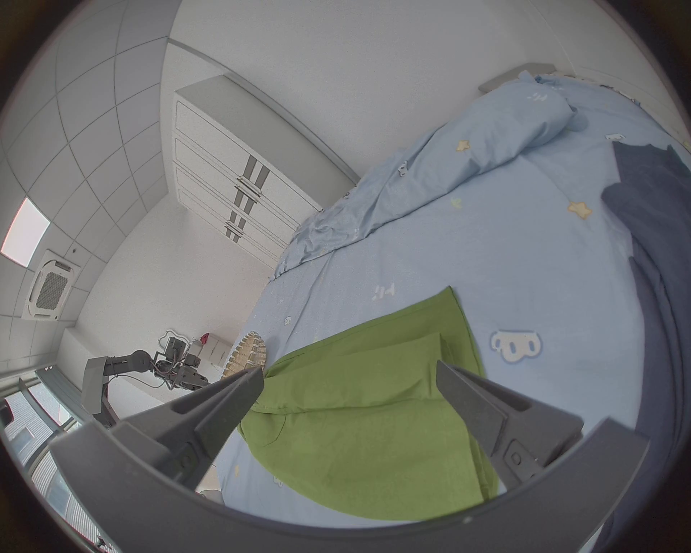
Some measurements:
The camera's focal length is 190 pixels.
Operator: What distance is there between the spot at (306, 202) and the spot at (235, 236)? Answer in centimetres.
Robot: About 133.9 centimetres, straight-line.
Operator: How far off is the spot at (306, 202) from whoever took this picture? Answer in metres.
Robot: About 1.295 metres.
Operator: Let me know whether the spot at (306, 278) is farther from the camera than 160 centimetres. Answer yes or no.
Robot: no
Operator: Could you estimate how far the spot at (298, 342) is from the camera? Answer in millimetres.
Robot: Approximately 471 millimetres.
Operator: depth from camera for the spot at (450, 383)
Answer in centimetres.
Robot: Its depth is about 7.3 centimetres.
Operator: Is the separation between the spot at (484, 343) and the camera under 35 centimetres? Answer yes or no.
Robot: yes
